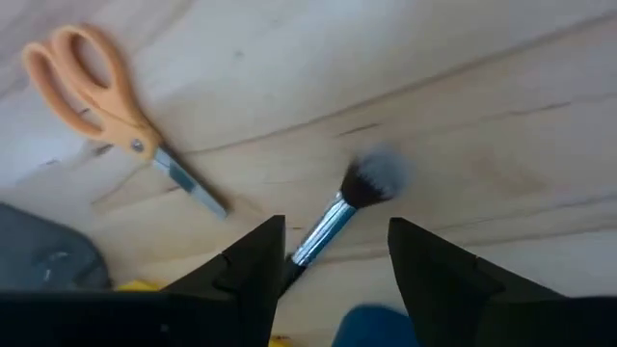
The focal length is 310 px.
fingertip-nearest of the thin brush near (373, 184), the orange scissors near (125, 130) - The thin brush
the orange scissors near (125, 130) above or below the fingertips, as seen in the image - Above
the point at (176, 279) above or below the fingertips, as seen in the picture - Below
